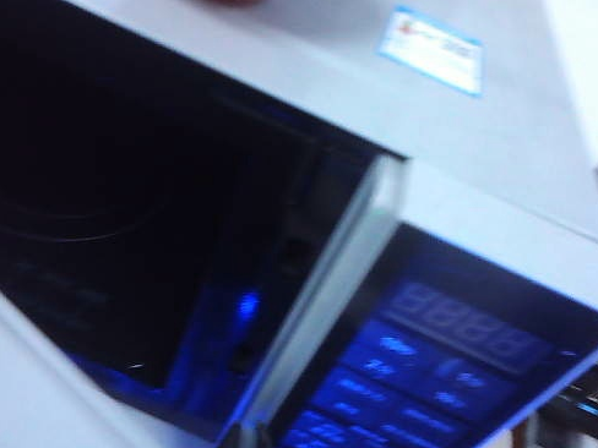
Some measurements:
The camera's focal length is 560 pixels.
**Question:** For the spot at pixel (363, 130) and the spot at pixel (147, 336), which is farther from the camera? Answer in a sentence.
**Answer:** Out of the spot at pixel (363, 130) and the spot at pixel (147, 336), the one further from the camera is the spot at pixel (147, 336).

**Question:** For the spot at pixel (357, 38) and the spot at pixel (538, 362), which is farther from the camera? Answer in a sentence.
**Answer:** Out of the spot at pixel (357, 38) and the spot at pixel (538, 362), the one further from the camera is the spot at pixel (357, 38).

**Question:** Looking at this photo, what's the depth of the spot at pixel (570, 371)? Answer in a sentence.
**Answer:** The spot at pixel (570, 371) appears at a camera distance of 173 millimetres.

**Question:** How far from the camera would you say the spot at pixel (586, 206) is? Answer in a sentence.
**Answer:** The spot at pixel (586, 206) lies at roughly 190 millimetres from the camera.

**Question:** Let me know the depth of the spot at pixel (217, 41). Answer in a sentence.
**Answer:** The range from the camera to the spot at pixel (217, 41) is 185 millimetres.

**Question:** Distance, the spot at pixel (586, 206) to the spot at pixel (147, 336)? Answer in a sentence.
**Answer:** A straight line from the spot at pixel (586, 206) to the spot at pixel (147, 336) would be 247 millimetres long.

